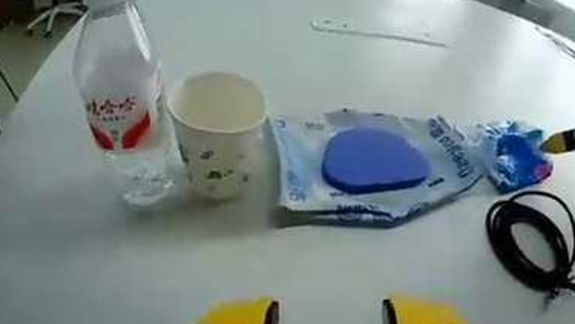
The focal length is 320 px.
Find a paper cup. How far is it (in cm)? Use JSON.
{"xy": [215, 134], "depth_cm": 18.9}
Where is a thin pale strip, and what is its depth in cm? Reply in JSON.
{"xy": [377, 33], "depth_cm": 57.6}
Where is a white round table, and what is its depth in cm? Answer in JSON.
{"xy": [293, 9], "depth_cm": 58.0}
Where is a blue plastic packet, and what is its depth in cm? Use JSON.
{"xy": [514, 155], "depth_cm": 35.5}
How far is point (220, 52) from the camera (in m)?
0.409
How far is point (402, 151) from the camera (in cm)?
32.0
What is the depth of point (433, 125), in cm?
35.9
